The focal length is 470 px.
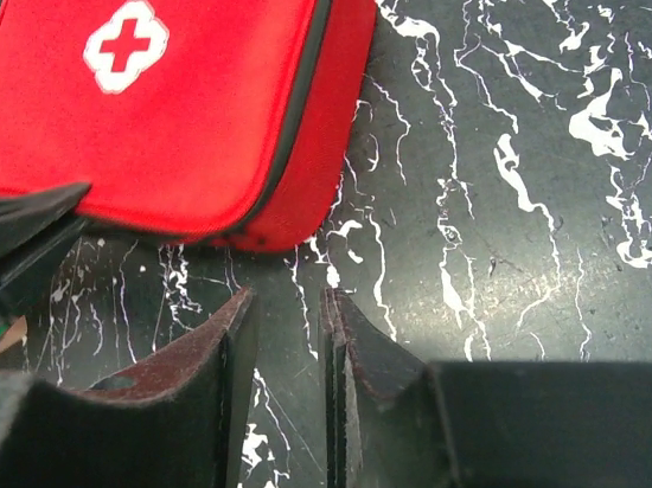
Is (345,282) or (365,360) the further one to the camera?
(345,282)

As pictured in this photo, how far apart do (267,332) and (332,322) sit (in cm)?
21.2

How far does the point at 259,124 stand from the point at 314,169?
0.183ft

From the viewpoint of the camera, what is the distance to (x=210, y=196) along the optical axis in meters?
0.23

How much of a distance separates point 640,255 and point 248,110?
22.8 centimetres

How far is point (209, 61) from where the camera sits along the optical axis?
0.823 feet

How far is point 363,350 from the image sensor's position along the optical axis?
0.09 meters

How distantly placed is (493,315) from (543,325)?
27 mm

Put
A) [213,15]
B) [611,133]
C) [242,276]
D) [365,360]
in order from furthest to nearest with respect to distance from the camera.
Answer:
[242,276]
[611,133]
[213,15]
[365,360]

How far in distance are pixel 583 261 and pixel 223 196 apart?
20.4 cm

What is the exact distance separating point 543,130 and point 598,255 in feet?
0.27

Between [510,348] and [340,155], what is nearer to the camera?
[510,348]

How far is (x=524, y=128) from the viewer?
294 mm

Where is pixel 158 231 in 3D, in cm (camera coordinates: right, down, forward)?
(-9.0, -0.7, 24.7)

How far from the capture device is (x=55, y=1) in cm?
29.1

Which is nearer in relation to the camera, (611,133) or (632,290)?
(632,290)

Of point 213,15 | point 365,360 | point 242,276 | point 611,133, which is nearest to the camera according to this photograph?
point 365,360

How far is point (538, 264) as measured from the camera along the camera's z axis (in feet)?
0.90

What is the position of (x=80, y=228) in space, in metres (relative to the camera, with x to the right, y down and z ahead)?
(-0.144, -0.009, 0.267)

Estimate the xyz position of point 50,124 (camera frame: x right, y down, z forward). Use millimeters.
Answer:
(-167, -72, 275)

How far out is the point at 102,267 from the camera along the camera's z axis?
1.197ft

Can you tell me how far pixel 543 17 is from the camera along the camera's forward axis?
1.006ft

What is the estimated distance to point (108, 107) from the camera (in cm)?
26.7
